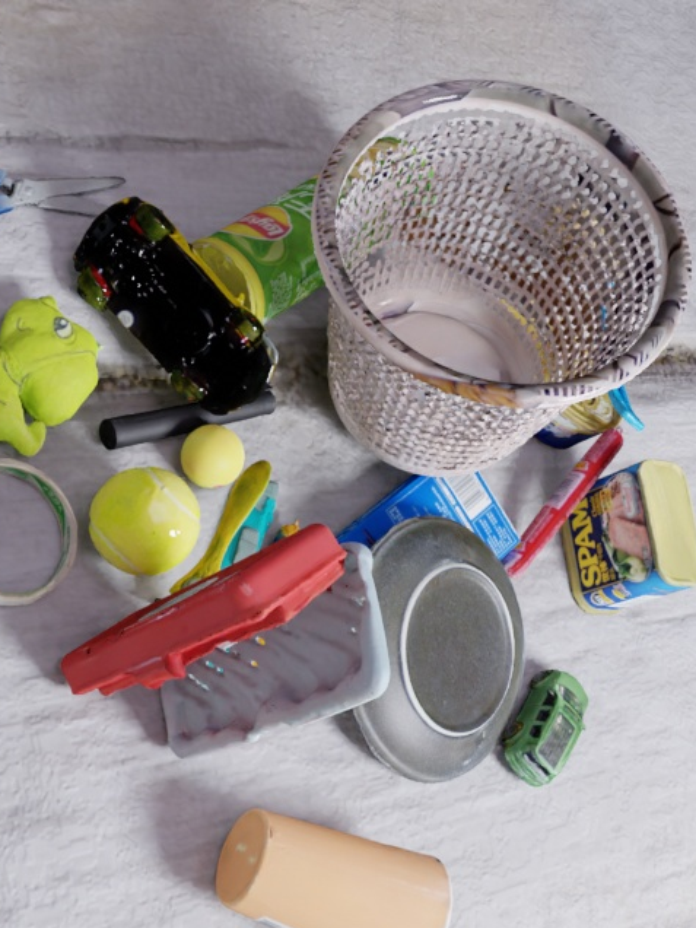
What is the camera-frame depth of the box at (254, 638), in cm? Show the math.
Opposite edges: (69, 690), (362, 545)
Actual span across the view ≈ 17.4 cm
Span in the image = √((362 - 69)² + (690 - 545)²) = 327 px
Focal length ≈ 1340 px
Distance = focal length × actual span / span in the image = 1340 × 17.4 / 327 = 71.3 cm
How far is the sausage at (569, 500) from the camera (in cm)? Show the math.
Opposite edges: (619, 428), (508, 574)
Actual span across the view ≈ 13.6 cm
Span in the image = √((619 - 508)² + (574 - 428)²) = 183 px
Distance = focal length × actual span / span in the image = 1340 × 13.6 / 183 = 99.6 cm
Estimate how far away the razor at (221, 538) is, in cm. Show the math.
Opposite edges: (265, 460), (193, 583)
Actual span across the view ≈ 8.9 cm
Span in the image = √((265 - 193)² + (583 - 460)²) = 143 px
Distance = focal length × actual span / span in the image = 1340 × 8.9 / 143 = 83.4 cm
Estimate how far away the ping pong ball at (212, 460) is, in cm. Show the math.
Opposite edges: (179, 456), (245, 457)
Actual span across the view ≈ 4.2 cm
Span in the image = √((245 - 179)² + (457 - 456)²) = 66 px
Distance = focal length × actual span / span in the image = 1340 × 4.2 / 66 = 85.3 cm
